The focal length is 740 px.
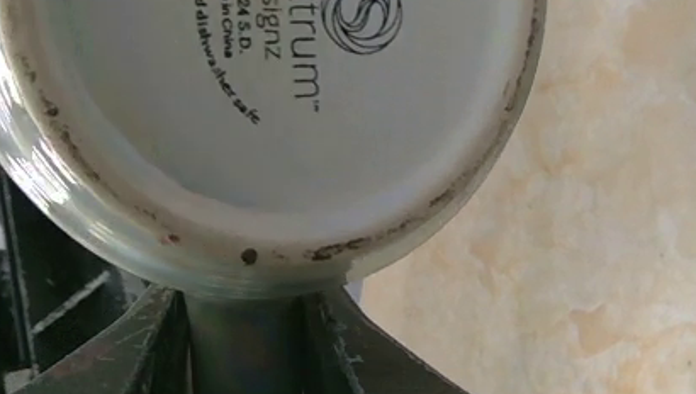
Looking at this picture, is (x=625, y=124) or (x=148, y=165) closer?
(x=148, y=165)

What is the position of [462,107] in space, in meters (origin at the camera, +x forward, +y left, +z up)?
(0.108, -0.016, 0.013)

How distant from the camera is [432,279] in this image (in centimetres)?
62.7

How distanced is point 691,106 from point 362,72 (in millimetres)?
352

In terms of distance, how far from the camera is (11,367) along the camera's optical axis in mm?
291

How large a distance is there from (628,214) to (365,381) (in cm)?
38.5

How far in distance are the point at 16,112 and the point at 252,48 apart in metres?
0.032

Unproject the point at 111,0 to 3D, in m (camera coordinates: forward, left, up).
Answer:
(0.093, 0.031, 0.026)

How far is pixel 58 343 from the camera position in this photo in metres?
0.209

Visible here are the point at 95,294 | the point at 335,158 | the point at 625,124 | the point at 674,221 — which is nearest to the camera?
the point at 335,158

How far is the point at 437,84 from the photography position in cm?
10.7

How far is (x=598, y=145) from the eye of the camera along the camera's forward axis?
1.533 ft

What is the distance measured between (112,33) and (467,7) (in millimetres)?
51

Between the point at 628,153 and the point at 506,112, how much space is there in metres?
0.361

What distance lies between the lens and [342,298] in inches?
4.61

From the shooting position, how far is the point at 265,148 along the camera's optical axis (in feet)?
0.327

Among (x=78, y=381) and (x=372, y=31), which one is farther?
(x=372, y=31)

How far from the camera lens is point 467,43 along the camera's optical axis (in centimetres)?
10.8

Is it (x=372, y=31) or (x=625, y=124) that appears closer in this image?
(x=372, y=31)

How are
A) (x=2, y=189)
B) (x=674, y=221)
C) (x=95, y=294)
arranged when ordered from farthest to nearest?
(x=674, y=221) → (x=2, y=189) → (x=95, y=294)

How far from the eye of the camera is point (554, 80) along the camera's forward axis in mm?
514

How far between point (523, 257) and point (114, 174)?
456mm

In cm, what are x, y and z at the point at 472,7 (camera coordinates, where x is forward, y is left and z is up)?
(10.8, -1.8, 2.8)
